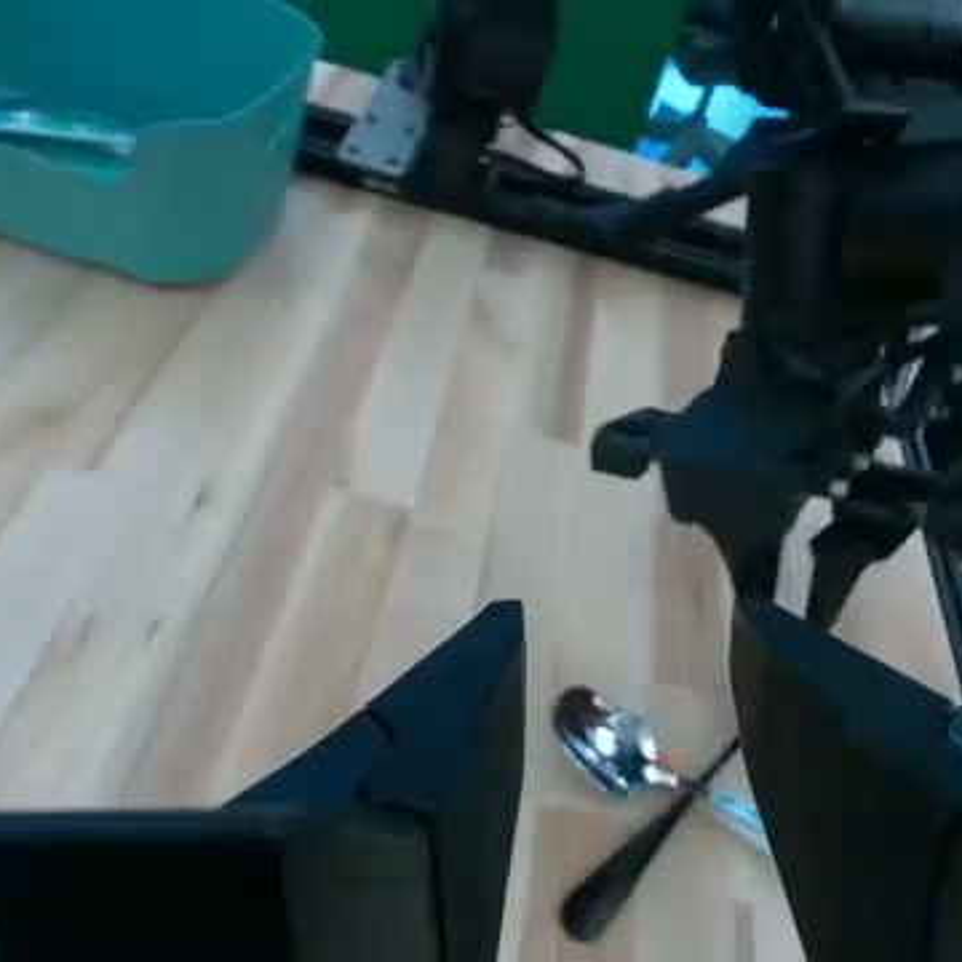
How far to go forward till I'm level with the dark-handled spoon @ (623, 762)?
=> Approx. 225 mm
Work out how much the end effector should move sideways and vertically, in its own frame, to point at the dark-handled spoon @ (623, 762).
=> 21 mm to the right, 191 mm down
